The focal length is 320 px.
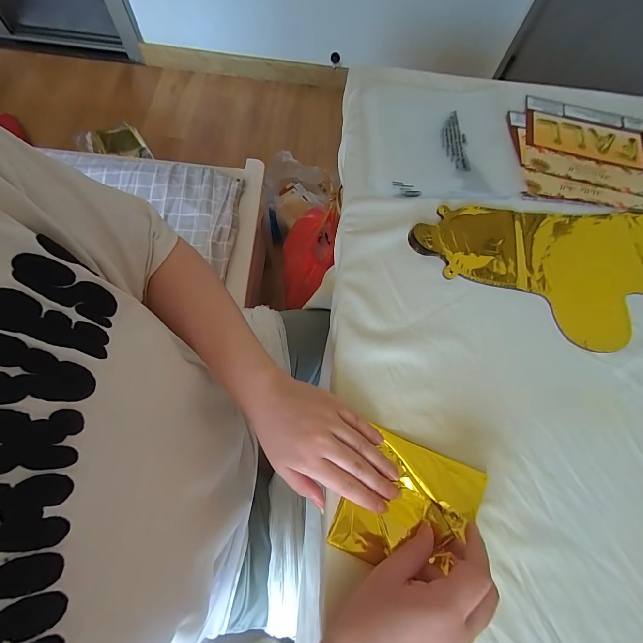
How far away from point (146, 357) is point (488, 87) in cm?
59.2

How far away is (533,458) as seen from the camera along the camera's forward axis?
0.322 metres

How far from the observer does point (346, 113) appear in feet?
1.567

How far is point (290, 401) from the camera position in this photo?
1.010ft

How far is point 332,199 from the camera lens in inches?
21.88

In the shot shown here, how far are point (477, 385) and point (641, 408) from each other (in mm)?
181

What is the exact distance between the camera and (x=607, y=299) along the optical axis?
390 millimetres

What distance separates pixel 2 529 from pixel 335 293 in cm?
31.1

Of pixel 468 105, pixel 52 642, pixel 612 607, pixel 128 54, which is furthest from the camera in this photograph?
pixel 128 54

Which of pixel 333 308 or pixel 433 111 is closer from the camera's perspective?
pixel 333 308

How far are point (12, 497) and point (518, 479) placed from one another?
389mm

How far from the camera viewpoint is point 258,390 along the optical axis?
0.315m

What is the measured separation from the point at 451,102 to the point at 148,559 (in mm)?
642

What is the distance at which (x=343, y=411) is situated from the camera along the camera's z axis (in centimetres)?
31.0

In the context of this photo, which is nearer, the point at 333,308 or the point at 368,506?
the point at 368,506

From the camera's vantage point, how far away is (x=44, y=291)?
0.197 m

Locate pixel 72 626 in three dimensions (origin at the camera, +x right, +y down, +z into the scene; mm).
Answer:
(-126, 155, 161)

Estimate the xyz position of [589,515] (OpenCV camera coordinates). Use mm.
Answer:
(259, 188, 306)

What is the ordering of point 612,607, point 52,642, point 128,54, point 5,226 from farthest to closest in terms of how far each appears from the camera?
point 128,54, point 612,607, point 5,226, point 52,642

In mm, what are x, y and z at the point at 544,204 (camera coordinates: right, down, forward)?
(304, -160, 433)

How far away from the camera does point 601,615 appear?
0.280 metres

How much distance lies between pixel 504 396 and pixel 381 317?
0.156 metres

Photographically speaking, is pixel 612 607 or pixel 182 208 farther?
pixel 182 208
